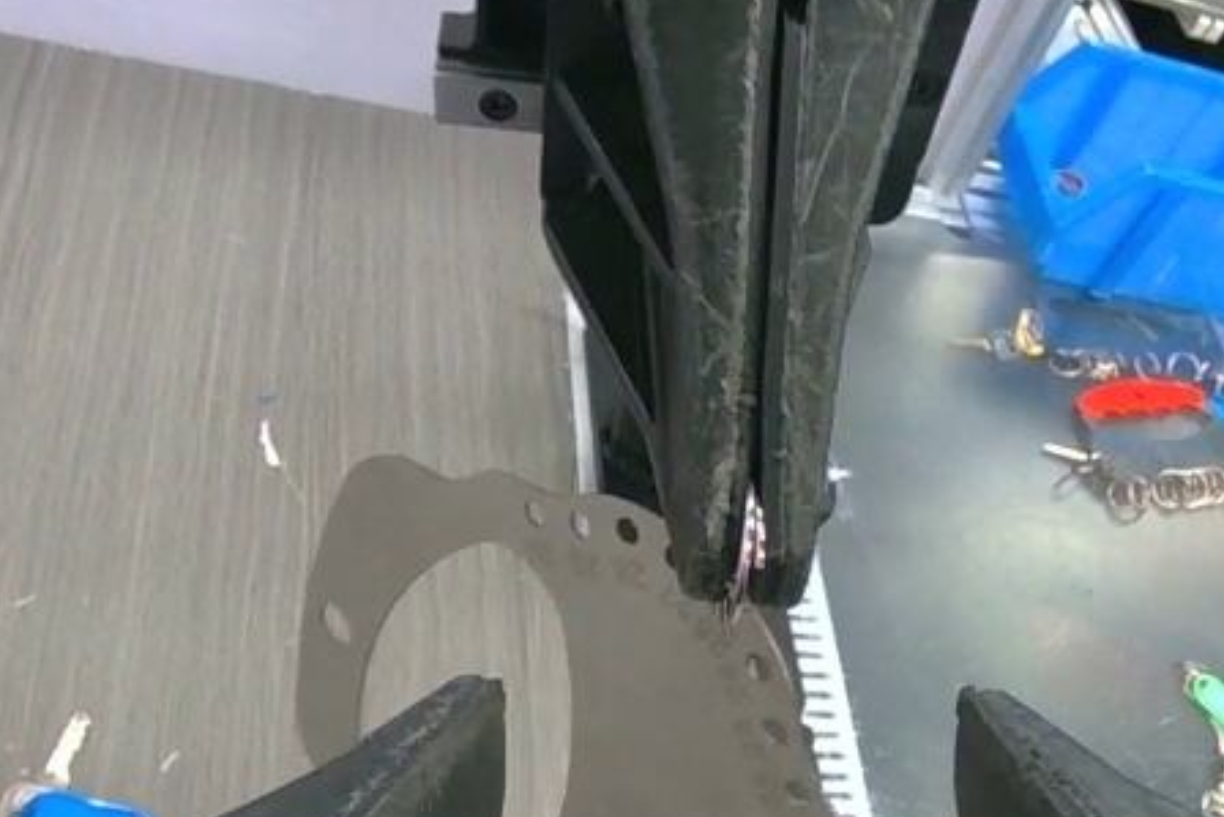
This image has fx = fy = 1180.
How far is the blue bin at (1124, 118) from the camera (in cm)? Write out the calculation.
Real size ≈ 18.5 cm
Opposite edges: (1163, 302), (1220, 74)
Size in pixels = √((1220 − 1163)² + (302 − 74)²) = 235 px
Distance = focal length × real size ÷ size in pixels = 1180 × 18.5 ÷ 235 = 92.9 cm
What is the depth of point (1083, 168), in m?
0.930
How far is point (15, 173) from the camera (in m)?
0.616
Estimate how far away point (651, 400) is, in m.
0.165
